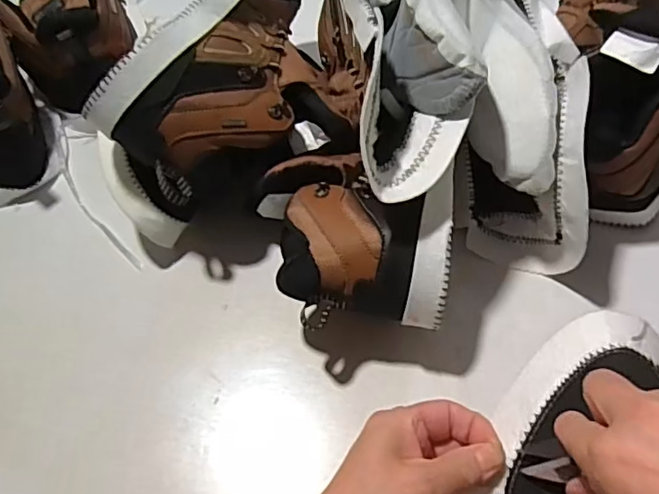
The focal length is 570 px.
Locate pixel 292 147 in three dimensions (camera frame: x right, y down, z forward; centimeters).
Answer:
(-3.2, -8.8, 48.7)

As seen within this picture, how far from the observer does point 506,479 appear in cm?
32.5

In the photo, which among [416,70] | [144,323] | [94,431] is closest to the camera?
[416,70]

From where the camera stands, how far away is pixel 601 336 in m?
0.324

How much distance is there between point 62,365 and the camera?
1.532 ft

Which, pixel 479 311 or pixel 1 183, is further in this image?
pixel 1 183

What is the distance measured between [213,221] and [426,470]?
287mm

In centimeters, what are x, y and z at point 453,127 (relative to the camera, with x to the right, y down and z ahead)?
(8.3, -8.2, 37.6)

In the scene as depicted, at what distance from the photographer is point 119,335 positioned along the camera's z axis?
47.9 cm

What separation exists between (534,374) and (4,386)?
388 millimetres

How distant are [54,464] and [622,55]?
502 millimetres

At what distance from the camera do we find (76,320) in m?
0.487

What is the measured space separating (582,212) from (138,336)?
35.1 centimetres

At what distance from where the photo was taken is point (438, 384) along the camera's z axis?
0.426m

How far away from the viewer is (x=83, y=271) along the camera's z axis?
511 mm

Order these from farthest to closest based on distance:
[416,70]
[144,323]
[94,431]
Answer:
[144,323] → [94,431] → [416,70]

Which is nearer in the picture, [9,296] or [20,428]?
[20,428]

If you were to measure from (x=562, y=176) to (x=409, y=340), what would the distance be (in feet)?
0.540

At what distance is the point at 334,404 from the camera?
0.425 metres

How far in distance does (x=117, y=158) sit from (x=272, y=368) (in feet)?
0.716

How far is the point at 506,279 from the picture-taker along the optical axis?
46.7 centimetres

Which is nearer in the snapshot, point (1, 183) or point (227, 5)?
point (227, 5)

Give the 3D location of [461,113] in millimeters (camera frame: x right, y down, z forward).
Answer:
(89, -90, 372)
